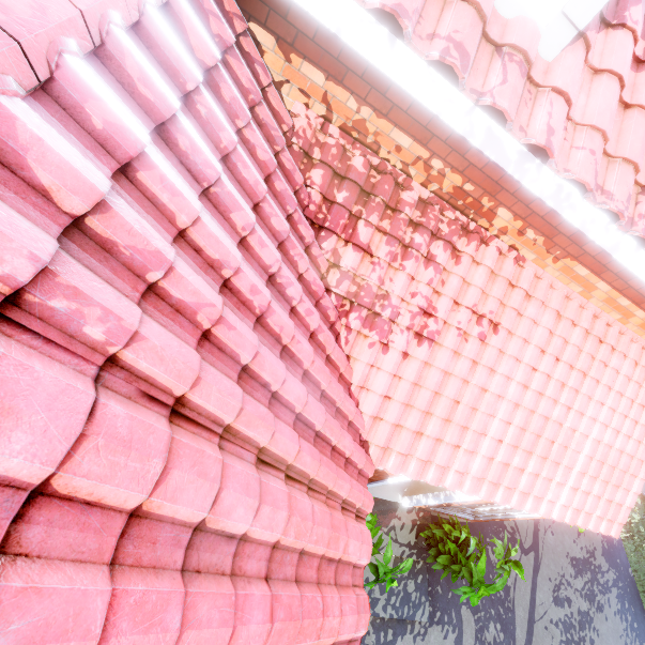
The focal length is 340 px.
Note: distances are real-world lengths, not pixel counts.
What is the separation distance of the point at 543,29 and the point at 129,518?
4.09 meters

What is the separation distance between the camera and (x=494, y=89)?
2460mm

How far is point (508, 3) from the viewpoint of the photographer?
8.28 feet

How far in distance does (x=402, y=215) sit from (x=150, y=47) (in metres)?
2.64

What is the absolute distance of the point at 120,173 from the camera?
1575 mm

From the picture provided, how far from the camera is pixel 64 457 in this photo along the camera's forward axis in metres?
1.14

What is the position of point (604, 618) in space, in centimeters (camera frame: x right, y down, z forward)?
(797, 835, 949)

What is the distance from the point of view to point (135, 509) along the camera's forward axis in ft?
4.53

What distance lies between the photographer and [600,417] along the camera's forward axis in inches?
210

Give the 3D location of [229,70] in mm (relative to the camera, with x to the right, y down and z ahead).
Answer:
(-679, -1848, 2528)

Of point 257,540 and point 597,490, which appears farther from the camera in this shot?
point 597,490

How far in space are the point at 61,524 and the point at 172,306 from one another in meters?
0.95

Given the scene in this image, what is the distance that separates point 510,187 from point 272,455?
11.8ft

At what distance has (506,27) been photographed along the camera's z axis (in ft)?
8.42

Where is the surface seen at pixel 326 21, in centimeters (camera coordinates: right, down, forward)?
(3, -199, 228)

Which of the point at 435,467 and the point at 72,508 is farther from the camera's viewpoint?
the point at 435,467

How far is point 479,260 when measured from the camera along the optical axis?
4.21m

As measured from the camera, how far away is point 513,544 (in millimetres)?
9098

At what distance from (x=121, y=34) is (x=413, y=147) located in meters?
2.64

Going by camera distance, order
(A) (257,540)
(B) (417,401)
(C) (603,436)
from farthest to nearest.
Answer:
(C) (603,436) > (B) (417,401) > (A) (257,540)

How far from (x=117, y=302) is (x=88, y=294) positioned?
0.38ft

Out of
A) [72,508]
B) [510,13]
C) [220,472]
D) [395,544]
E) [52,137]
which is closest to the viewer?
[72,508]

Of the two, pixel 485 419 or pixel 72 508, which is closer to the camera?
pixel 72 508
